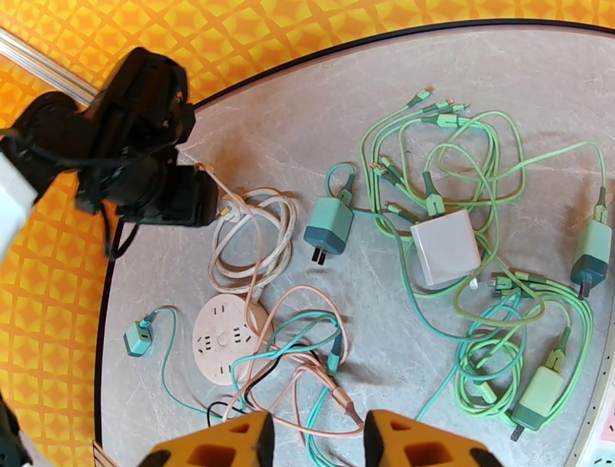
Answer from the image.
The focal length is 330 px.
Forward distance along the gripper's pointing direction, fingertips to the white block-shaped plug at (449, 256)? 0.152 metres
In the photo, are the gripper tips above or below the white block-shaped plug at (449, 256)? Below
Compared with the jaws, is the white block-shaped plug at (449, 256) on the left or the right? Right
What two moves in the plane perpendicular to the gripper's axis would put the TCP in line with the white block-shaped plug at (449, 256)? Right by 0.100 metres and down by 0.029 metres
